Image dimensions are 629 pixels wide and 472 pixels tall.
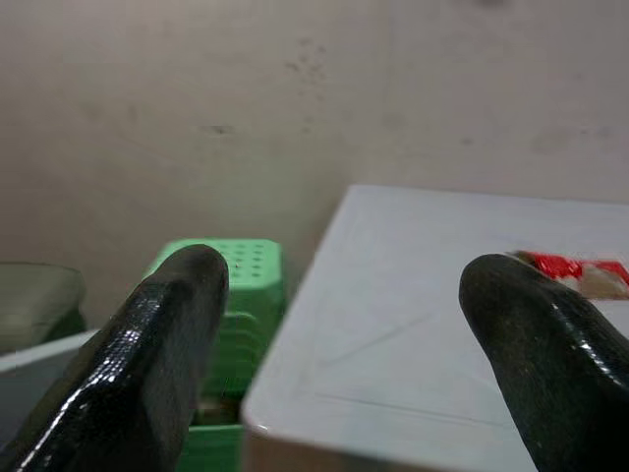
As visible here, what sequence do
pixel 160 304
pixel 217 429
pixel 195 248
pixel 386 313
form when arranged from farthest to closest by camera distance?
pixel 217 429
pixel 386 313
pixel 195 248
pixel 160 304

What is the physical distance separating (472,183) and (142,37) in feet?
2.659

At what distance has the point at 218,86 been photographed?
0.898 m

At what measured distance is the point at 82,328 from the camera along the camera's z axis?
817 millimetres

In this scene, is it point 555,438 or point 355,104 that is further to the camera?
point 355,104

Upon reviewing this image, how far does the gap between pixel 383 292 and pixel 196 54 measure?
0.750 meters

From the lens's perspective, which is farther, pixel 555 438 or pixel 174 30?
pixel 174 30

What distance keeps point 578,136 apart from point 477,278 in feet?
3.153

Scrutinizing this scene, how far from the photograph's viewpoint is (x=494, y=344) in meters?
0.088

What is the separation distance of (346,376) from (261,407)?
6.2cm

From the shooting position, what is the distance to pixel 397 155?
90.7 centimetres

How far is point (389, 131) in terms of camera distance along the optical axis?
35.23 inches

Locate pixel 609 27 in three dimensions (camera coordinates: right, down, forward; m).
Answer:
(0.599, -0.434, 0.821)

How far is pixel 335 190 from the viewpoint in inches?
37.02

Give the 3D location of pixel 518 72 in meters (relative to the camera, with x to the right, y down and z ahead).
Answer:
(0.425, -0.352, 0.847)

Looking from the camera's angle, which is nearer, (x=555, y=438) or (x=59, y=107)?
(x=555, y=438)

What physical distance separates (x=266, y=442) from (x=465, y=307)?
177mm

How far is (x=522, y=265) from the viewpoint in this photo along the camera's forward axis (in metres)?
0.088

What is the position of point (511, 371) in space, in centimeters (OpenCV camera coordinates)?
(3.9, 2.7, 8.1)

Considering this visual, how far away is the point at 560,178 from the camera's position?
34.98 inches

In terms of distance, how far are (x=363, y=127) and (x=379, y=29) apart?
20.4 cm

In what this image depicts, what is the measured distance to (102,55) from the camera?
0.899 metres

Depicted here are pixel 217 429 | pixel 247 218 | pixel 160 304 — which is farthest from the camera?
pixel 247 218
